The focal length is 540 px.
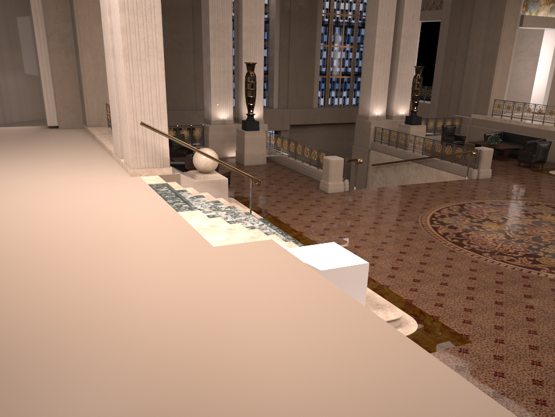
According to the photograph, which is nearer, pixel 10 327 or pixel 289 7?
pixel 10 327

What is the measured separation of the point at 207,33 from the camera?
54.1 feet

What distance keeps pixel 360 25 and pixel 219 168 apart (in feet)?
47.6

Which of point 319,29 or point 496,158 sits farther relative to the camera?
point 319,29

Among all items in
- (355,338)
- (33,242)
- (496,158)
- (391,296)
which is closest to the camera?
(355,338)

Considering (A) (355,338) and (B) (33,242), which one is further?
(B) (33,242)

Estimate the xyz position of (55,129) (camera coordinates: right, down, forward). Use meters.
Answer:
(-6.01, -2.09, 15.07)

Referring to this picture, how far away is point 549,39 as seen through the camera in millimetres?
22584

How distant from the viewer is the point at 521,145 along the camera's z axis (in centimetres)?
1846

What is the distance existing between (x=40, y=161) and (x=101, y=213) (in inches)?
163

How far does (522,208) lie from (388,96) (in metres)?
8.83

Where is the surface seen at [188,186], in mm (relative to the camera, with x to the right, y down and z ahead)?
(-1674, -401, 10327)

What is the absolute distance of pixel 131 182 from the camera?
9391 millimetres

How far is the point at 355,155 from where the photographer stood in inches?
792

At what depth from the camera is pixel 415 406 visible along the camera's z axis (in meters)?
3.44

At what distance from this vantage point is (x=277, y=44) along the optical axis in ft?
80.3

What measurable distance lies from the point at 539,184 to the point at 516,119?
5762mm

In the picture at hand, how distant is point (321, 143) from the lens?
88.4ft

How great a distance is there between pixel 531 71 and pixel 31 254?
82.4 ft

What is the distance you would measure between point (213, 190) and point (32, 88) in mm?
14091

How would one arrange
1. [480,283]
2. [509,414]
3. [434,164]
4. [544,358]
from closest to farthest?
[509,414] → [544,358] → [480,283] → [434,164]

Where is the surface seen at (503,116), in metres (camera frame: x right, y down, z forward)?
(8.47, -3.39, 20.60)

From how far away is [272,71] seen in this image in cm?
2491
